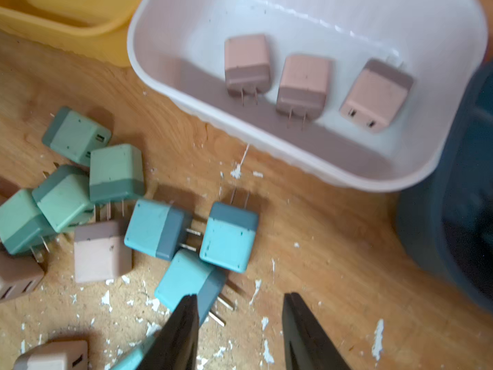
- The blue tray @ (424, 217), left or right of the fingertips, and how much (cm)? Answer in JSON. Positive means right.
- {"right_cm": 11.4}
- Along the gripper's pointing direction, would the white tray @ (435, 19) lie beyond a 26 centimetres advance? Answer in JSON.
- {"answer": false}
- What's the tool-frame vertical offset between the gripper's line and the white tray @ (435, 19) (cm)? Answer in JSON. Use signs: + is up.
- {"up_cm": 10.8}
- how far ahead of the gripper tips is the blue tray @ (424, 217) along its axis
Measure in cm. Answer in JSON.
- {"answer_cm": 5.6}
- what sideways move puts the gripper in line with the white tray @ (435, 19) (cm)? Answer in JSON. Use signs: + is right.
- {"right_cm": 15.3}
